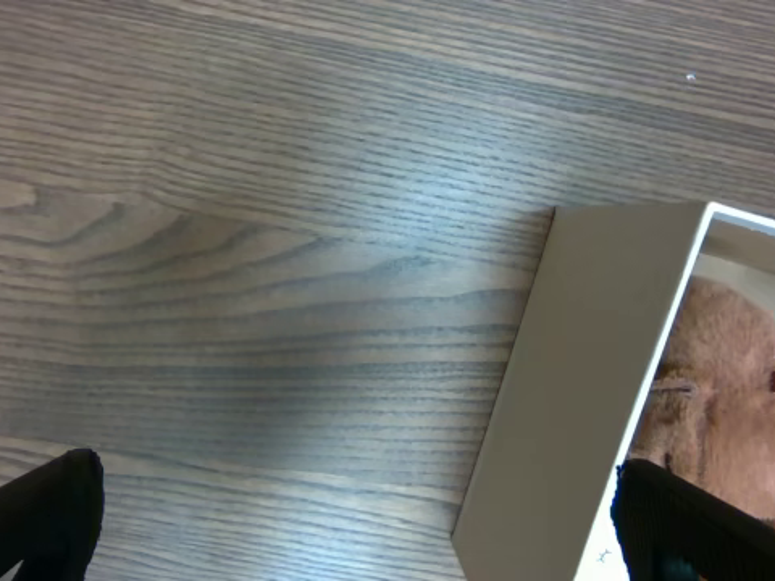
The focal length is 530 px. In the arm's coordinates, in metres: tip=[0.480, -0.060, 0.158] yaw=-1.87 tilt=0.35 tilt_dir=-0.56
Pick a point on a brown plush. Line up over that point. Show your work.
Brown plush: at (727, 410)
Spot straight below the gripper: (328, 319)
Gap right in the image ~ 0.126 m
Gap up in the image ~ -0.012 m
Image right, in the arm's axes = (cos(yaw), sin(yaw)) = (cos(-1.87), sin(-1.87)) = (-0.295, -0.956)
Image up, in the arm's axes = (-sin(yaw), cos(yaw)) = (0.956, -0.295)
Move = gap right * image right + gap up * image up = 0.126 * (-0.295, -0.956) + (-0.012) * (0.956, -0.295) = (-0.049, -0.117) m
Target = tip + move = (0.480, -0.060) + (-0.049, -0.117) = (0.431, -0.177) m
Distance to move = sqrt((-0.049)**2 + (-0.117)**2) = 0.127 m
Lined up already (within 0.02 m)? 0.127 >= 0.02, so no
